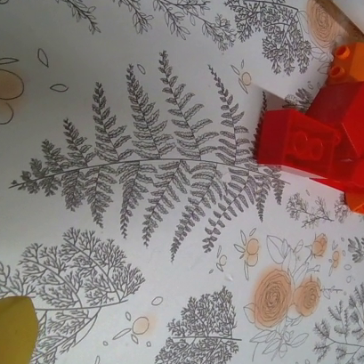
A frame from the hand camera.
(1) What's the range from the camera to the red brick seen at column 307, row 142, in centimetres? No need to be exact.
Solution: About 20 centimetres
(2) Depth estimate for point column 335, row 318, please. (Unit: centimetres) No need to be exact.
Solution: About 27 centimetres
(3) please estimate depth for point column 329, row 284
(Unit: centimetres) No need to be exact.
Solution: About 27 centimetres
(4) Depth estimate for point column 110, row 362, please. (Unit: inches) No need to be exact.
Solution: About 6 inches
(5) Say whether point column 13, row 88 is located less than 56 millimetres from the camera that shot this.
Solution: No
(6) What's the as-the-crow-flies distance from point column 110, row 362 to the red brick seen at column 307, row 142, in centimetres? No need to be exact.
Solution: About 16 centimetres
